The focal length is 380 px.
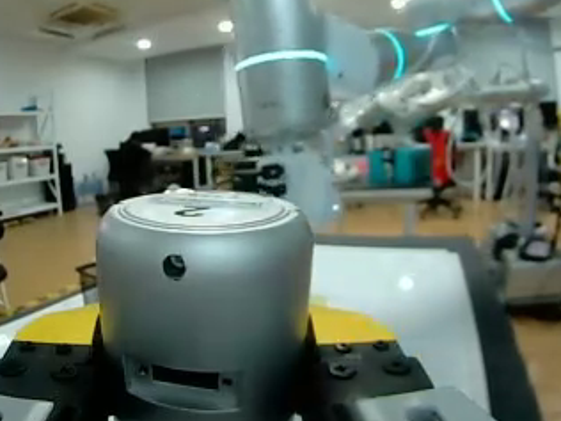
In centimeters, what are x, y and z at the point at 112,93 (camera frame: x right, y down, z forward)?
(-267.1, -184.7, 538.7)

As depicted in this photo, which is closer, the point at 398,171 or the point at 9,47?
the point at 398,171

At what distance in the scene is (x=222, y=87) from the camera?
5384mm

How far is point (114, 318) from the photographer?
76 mm

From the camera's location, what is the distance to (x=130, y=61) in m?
5.589

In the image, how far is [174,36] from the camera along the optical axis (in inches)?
189.31

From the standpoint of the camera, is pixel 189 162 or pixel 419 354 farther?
pixel 189 162

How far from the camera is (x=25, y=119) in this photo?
417.2 cm

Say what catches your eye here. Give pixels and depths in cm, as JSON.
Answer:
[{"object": "grey probe", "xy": [203, 260], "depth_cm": 7.1}]

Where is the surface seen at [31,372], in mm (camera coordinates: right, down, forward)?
(-52, 39, 64)

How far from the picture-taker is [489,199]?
446.6 cm

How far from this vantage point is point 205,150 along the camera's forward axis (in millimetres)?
5518

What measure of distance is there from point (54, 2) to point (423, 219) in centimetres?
467.3

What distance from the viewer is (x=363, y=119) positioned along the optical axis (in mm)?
1796

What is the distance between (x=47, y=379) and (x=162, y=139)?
19.840 ft

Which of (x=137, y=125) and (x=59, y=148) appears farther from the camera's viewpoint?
(x=137, y=125)

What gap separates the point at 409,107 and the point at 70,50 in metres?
5.099

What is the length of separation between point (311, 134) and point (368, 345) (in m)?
0.305
